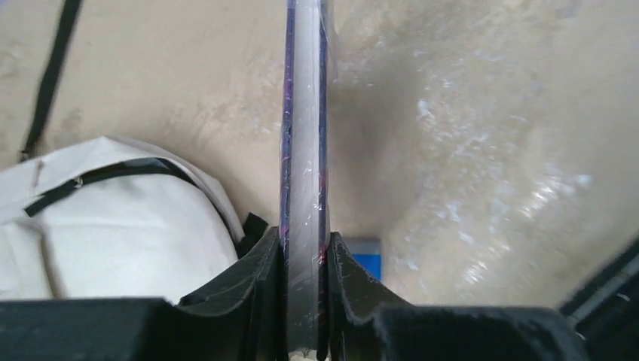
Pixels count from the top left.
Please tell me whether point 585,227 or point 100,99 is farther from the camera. Point 100,99.
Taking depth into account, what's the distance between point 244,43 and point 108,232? approx 0.229 m
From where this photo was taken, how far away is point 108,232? Estimated at 0.293 m.
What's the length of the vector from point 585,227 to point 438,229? Roughly 0.120 m.
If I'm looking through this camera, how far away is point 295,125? Its depth is about 0.123 m.
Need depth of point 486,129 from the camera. About 0.292 m from the camera.
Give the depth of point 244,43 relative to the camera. About 0.345 m from the camera.
